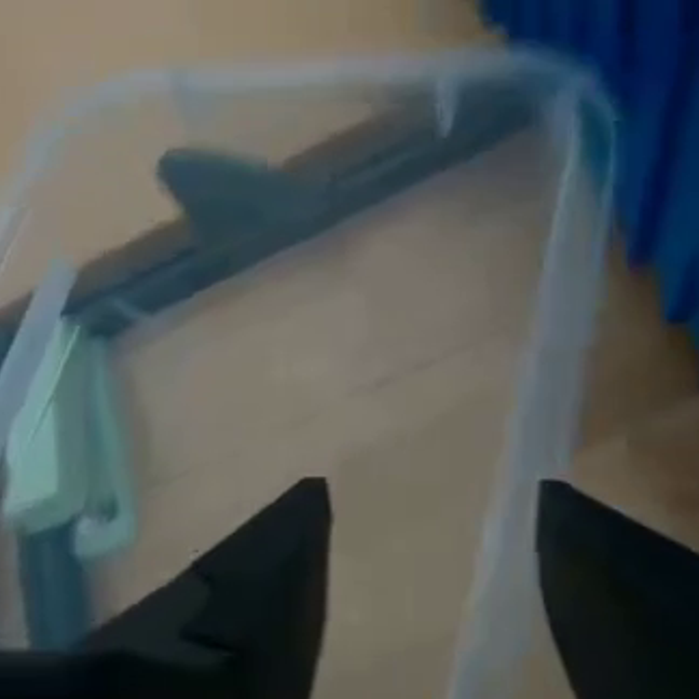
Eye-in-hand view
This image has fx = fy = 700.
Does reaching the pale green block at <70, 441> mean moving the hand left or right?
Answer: Left.
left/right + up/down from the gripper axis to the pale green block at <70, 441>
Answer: It's 6.2 inches to the left and 3.1 inches down.
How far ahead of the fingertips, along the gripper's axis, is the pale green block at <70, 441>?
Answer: 8.3 inches more.
